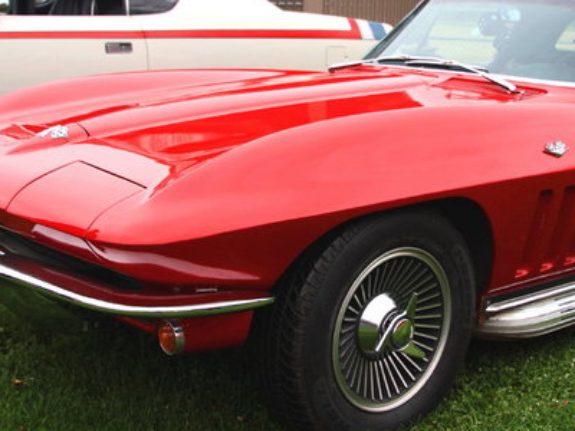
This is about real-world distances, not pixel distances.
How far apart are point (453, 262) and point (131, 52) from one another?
3.43 meters

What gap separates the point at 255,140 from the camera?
2.30 m

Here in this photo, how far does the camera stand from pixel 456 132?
99.6 inches

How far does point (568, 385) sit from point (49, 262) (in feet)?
5.51

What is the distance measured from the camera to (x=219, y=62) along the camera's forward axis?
5.62 meters

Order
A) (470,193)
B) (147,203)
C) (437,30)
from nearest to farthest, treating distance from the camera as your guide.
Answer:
(147,203), (470,193), (437,30)

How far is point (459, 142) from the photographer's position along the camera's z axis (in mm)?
2508

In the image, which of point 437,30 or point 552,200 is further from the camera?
point 437,30

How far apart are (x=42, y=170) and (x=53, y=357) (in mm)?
876

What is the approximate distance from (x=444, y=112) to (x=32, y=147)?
128 cm

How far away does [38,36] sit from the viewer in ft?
16.8

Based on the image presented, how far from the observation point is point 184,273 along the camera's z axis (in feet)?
6.76

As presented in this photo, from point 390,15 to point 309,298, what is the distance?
8015 mm

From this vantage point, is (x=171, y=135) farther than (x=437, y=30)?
No

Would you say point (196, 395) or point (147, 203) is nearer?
point (147, 203)

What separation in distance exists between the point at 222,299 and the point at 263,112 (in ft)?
2.41

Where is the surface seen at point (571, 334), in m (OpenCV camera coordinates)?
(1.08, 0.45, 3.24)

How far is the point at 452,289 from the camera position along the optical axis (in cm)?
253

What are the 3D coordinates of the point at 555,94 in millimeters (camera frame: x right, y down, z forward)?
(993, -448, 3078)

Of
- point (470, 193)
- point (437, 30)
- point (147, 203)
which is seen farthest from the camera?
point (437, 30)

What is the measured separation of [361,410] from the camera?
2425 millimetres

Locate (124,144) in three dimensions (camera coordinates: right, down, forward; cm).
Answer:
(-47, -21, 251)

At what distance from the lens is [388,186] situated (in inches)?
90.2
